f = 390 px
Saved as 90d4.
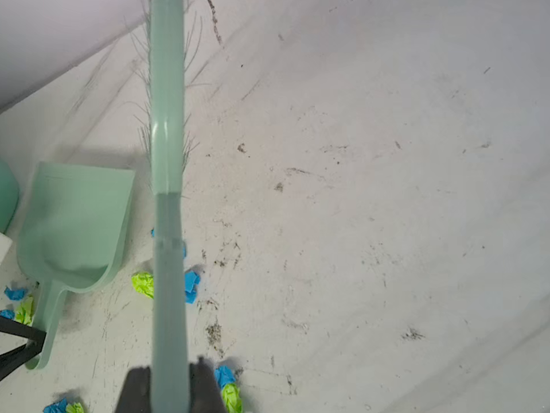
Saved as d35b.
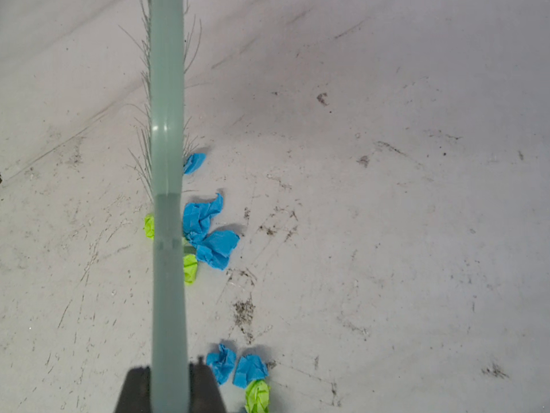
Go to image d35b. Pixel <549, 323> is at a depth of 31.0 cm.
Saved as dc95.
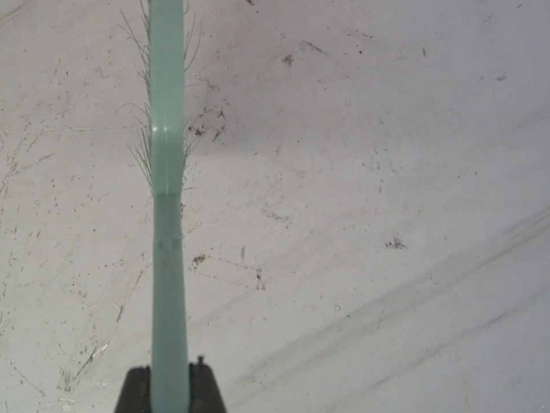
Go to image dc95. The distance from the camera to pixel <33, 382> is 24.2 cm.
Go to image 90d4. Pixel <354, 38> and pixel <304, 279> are 21.6 cm apart.
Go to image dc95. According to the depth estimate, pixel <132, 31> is 27.6 cm from the camera.
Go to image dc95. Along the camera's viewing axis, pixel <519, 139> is 33.6 cm out.
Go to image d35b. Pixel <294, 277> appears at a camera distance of 30.4 cm.
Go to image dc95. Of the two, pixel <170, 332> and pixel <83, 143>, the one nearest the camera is pixel <170, 332>.
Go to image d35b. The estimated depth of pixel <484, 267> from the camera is 31.3 cm.
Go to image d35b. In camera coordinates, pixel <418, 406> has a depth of 29.5 cm.
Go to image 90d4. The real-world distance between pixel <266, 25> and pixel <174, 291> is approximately 38.4 cm.
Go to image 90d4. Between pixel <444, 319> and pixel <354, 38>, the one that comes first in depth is pixel <444, 319>.
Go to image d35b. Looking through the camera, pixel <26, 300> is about 28.5 cm away.
